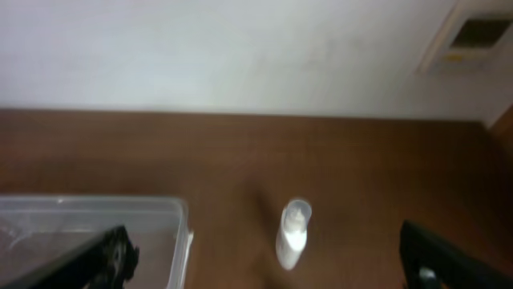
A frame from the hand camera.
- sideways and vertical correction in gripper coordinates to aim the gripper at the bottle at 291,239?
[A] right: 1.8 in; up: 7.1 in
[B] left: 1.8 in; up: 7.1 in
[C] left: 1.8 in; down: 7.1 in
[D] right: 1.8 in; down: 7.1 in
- [D]
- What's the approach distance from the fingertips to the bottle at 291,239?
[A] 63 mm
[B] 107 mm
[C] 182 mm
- [C]
